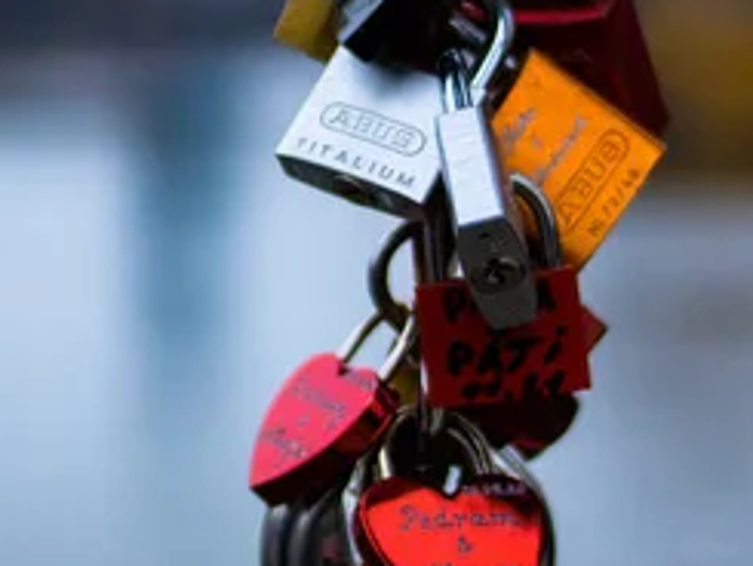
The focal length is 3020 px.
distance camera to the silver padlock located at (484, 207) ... 0.602 m
